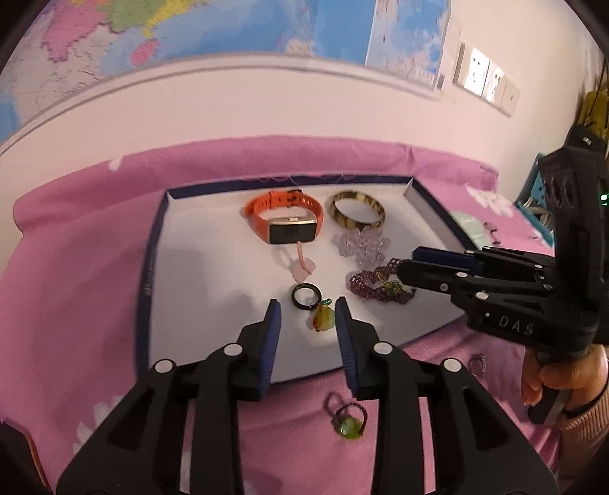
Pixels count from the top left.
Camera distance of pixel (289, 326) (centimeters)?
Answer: Depth: 15.4 cm.
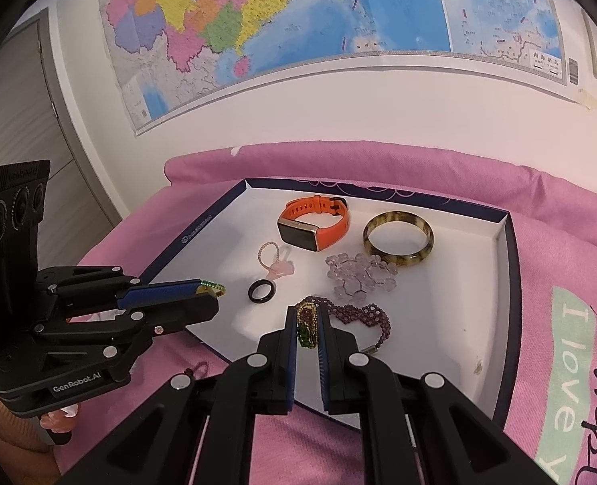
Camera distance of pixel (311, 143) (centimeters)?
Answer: Depth: 31.5 cm.
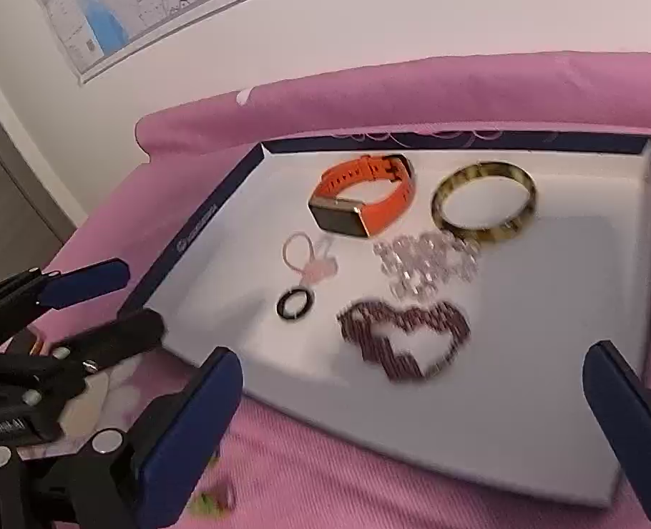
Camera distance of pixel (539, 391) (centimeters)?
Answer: Depth: 15.7 cm.
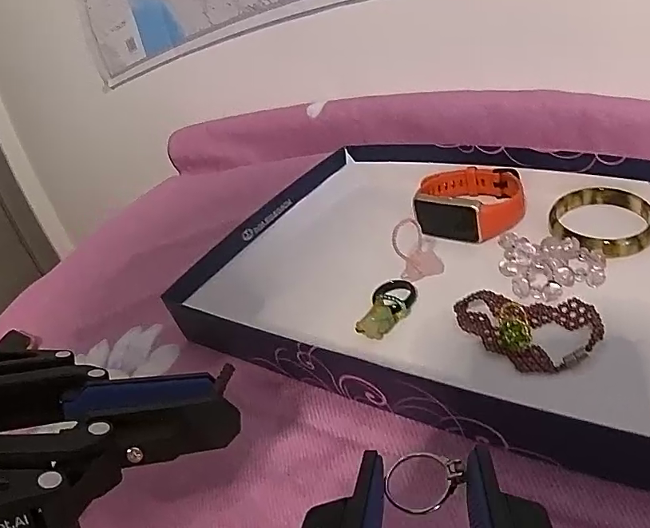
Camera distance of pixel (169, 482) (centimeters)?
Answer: Depth: 19.7 cm.
